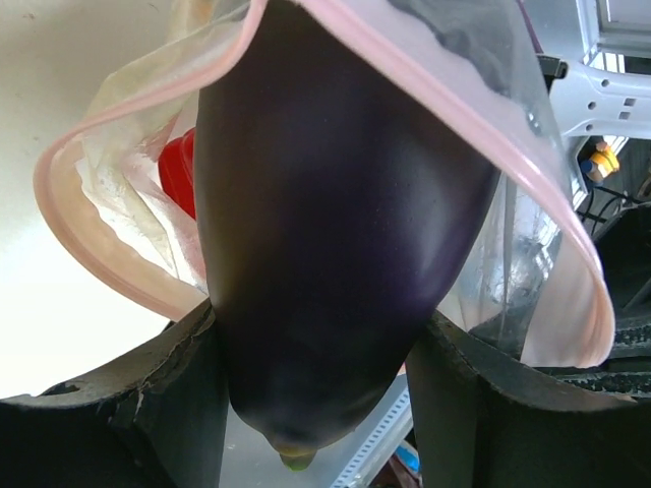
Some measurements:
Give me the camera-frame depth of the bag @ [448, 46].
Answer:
about 3.0 inches
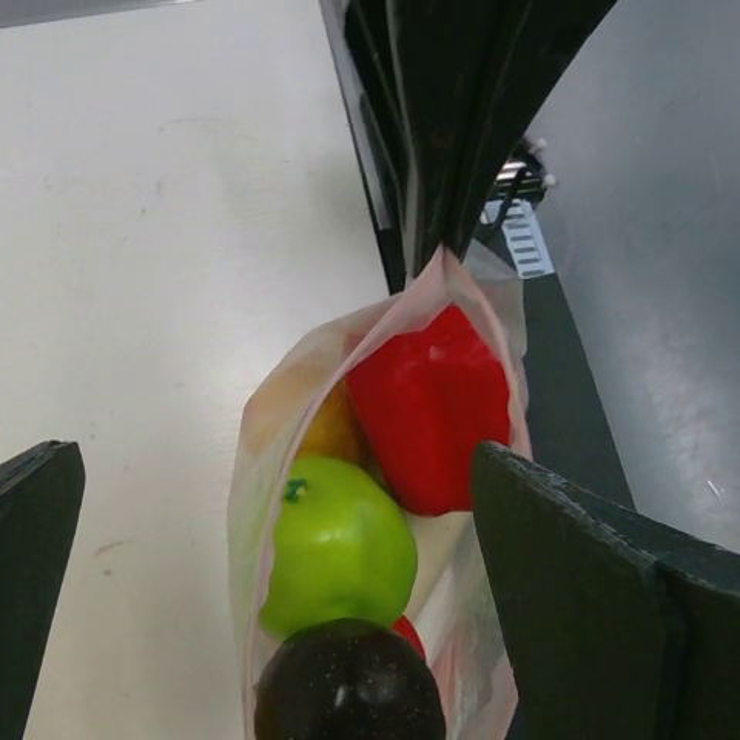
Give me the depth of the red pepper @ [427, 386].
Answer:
about 9.8 inches
